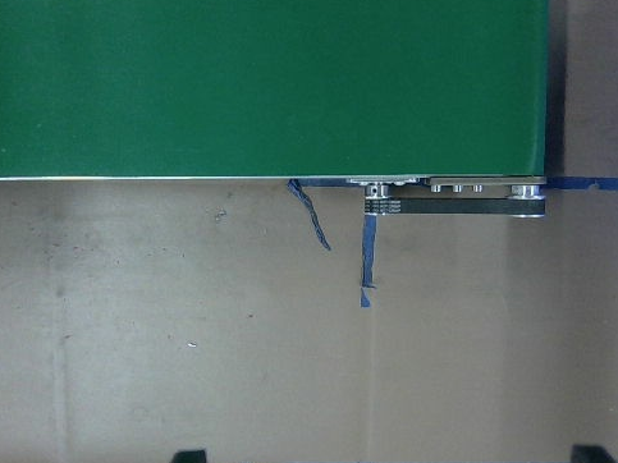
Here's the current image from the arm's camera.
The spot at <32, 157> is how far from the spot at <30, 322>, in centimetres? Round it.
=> 15 centimetres
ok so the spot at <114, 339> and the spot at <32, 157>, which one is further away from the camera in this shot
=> the spot at <114, 339>
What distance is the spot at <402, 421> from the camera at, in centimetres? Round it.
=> 48 centimetres
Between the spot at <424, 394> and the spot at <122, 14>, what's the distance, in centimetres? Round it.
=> 36 centimetres
